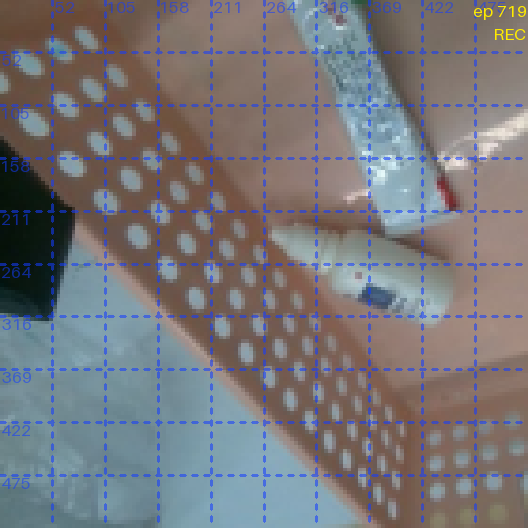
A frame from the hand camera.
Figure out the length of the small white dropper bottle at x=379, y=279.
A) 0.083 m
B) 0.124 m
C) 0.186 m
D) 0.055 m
A)
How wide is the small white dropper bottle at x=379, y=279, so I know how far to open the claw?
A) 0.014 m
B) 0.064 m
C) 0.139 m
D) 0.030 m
D)
